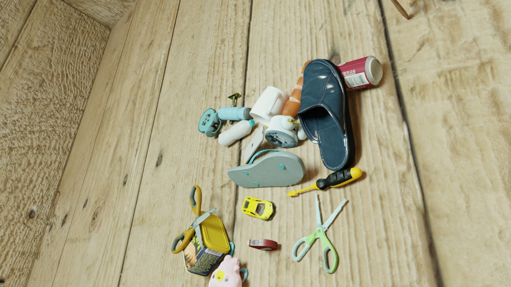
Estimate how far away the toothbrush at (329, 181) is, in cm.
78.1
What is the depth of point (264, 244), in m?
0.80
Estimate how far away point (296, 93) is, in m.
0.92
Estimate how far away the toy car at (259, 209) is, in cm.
90.1
